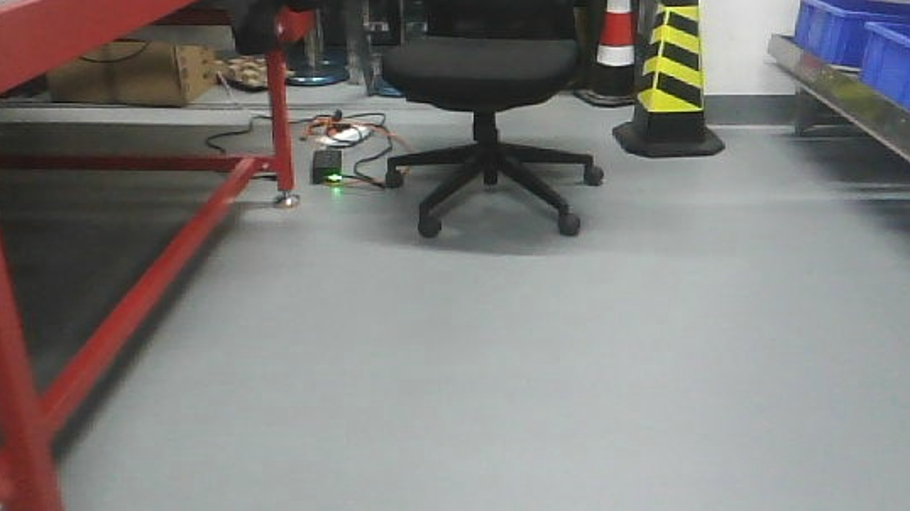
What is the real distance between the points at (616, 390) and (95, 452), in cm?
95.7
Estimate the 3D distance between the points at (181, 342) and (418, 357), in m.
0.530
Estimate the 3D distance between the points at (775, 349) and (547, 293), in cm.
53.0
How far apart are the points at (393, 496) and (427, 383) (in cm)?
33.1
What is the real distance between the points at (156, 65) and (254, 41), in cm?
157.8
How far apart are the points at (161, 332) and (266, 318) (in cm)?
22.6
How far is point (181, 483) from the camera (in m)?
1.394
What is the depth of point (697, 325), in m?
1.823
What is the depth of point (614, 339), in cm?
176.6
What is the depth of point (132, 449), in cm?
148.8
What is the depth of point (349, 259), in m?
2.111
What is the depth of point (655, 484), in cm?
137.9
